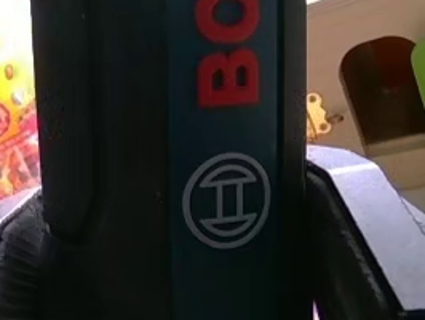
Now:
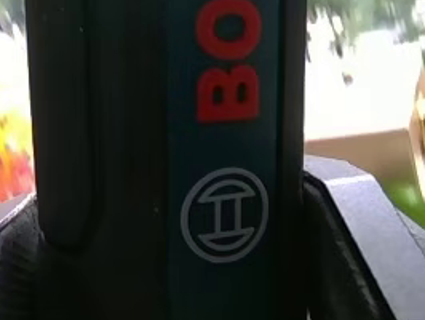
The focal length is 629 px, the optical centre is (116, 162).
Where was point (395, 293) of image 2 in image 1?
on the gripper
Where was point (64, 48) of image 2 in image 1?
on the gripper
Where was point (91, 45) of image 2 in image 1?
on the gripper
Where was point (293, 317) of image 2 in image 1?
on the gripper
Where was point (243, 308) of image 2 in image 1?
on the gripper
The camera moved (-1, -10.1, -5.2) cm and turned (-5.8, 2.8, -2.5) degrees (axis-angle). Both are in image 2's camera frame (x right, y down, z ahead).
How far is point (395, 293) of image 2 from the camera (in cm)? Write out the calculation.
Same point in image 1: it moves with the camera, so can't triangulate
Depth by eye ≈ 6.2 cm
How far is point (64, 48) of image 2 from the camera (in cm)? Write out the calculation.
Same point in image 1: it moves with the camera, so can't triangulate
Depth by eye ≈ 7.0 cm
